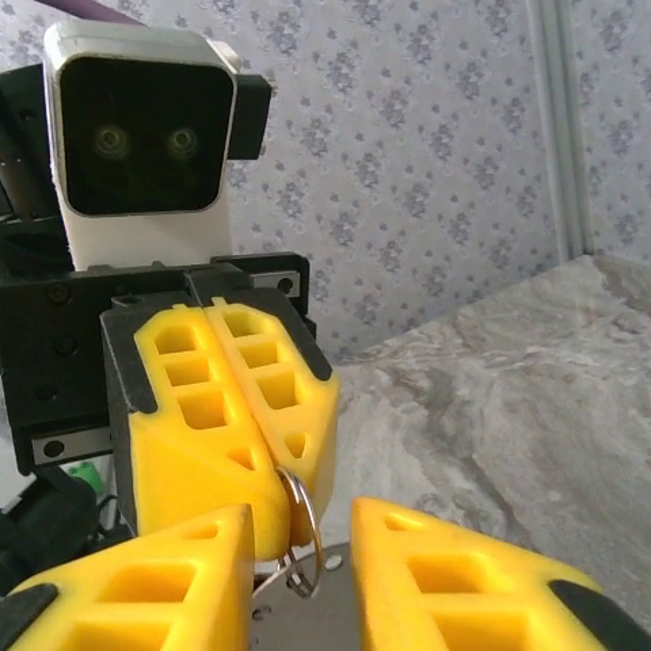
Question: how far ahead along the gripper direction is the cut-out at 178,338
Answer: 52 mm

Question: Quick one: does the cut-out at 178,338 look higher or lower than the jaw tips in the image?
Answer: higher

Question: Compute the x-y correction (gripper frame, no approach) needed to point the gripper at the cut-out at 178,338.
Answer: left: 31 mm / up: 11 mm

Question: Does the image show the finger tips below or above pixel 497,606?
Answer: above

